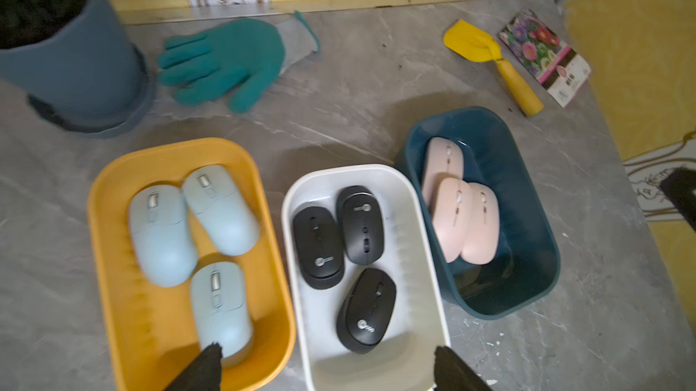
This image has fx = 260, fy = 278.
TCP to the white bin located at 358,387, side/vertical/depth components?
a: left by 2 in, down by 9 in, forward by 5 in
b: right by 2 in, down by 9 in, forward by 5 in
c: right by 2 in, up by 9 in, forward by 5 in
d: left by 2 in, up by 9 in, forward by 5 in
b
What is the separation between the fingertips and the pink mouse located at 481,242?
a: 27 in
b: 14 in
b
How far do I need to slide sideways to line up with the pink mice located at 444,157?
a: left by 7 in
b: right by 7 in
b
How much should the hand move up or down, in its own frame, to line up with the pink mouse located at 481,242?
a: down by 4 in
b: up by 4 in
a
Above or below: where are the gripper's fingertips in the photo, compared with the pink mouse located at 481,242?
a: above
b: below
b
